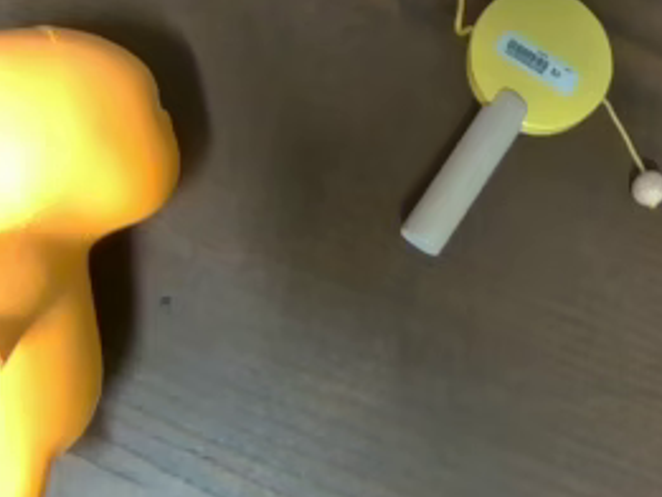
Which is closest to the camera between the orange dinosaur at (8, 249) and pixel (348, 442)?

the orange dinosaur at (8, 249)

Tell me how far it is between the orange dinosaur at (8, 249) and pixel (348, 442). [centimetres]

12.3 centimeters

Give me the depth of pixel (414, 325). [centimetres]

27.9 centimeters

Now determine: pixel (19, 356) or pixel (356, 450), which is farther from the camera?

pixel (356, 450)

